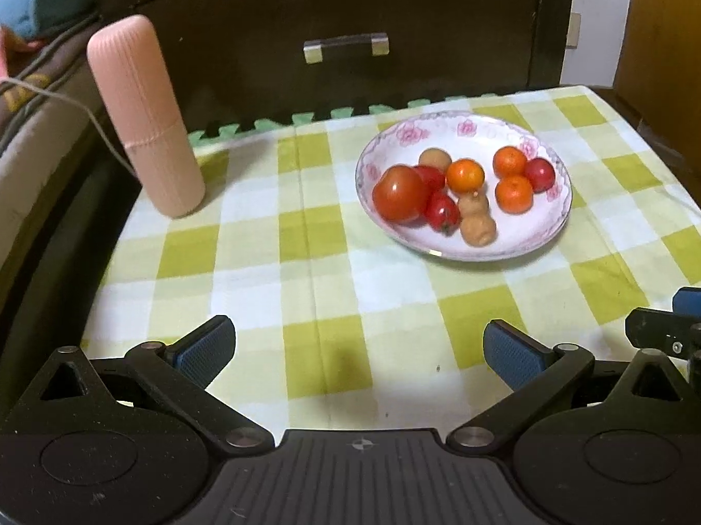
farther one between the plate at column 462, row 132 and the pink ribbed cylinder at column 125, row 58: plate
